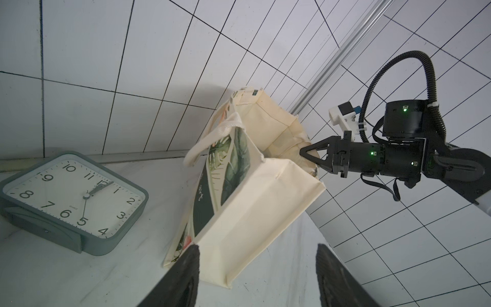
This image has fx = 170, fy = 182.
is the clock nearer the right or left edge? left
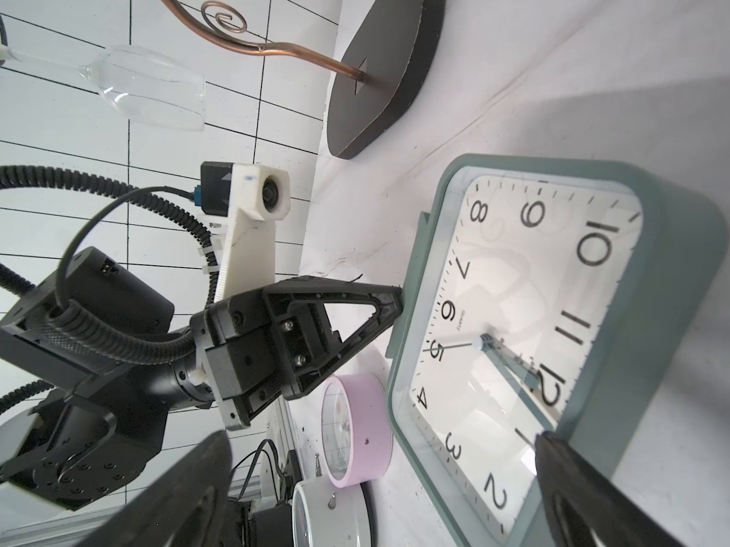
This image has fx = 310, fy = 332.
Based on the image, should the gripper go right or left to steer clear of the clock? left
